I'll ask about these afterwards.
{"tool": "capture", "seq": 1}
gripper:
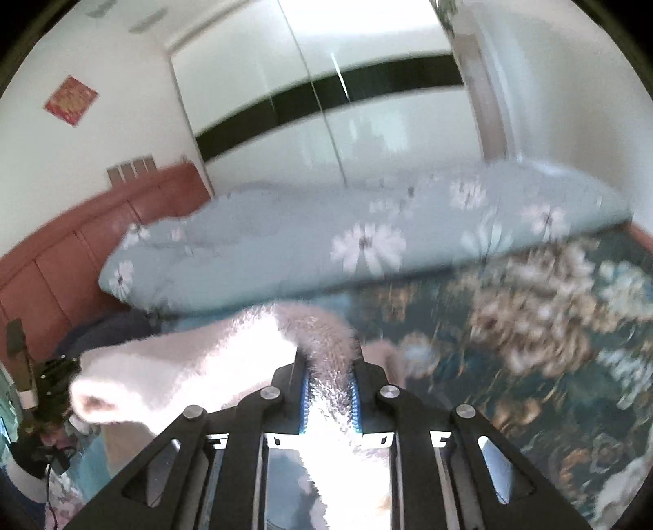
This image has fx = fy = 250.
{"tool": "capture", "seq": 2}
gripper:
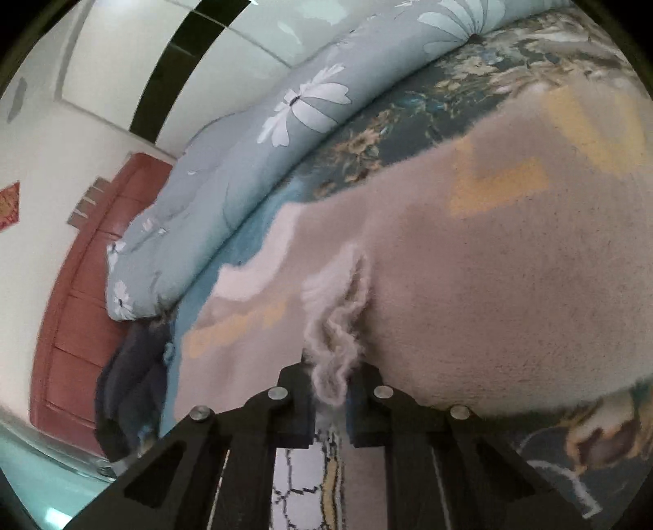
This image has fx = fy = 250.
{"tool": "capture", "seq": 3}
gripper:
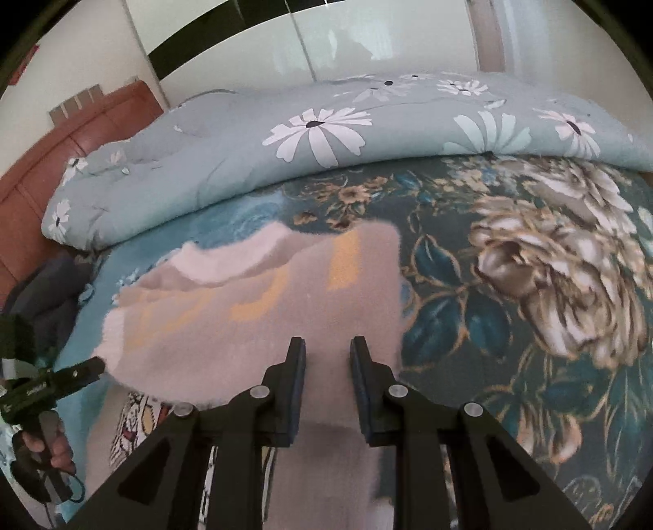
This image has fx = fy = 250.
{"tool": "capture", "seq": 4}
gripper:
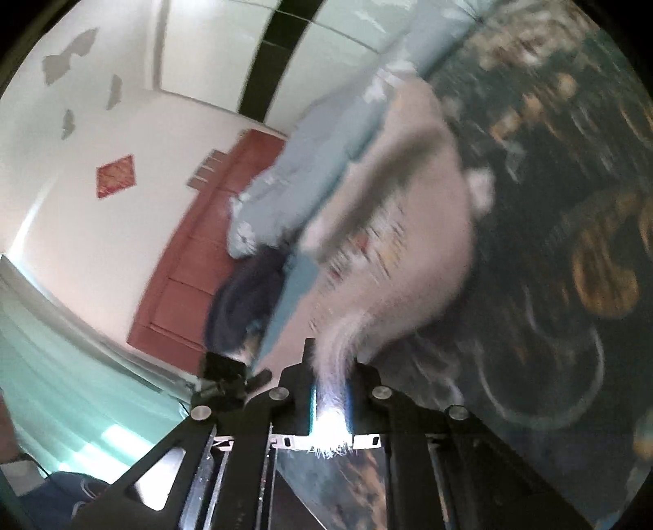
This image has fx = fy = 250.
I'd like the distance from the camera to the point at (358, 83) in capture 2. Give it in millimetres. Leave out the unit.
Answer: 227
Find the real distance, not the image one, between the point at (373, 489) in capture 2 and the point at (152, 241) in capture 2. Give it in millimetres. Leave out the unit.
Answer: 999
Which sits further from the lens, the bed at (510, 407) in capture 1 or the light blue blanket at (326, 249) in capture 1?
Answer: light blue blanket
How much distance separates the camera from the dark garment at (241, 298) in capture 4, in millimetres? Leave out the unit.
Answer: 773
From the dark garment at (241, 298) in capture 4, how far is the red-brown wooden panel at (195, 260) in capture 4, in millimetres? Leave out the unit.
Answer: 686
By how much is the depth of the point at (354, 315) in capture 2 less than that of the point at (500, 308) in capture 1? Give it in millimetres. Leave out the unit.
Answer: 224
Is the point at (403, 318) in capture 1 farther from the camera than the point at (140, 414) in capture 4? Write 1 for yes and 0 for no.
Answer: 0
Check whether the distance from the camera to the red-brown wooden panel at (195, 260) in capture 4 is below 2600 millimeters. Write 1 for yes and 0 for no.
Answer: 1
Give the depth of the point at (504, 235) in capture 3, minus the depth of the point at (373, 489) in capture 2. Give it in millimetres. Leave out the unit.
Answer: 111
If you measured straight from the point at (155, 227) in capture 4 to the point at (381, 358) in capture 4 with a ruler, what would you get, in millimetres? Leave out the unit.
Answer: 1625
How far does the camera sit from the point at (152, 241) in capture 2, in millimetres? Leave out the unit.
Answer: 775
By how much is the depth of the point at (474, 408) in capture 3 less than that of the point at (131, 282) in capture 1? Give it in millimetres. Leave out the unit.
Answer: 680
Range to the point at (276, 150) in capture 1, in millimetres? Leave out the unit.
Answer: 1592
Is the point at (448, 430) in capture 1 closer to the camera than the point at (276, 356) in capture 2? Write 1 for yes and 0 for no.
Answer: 1
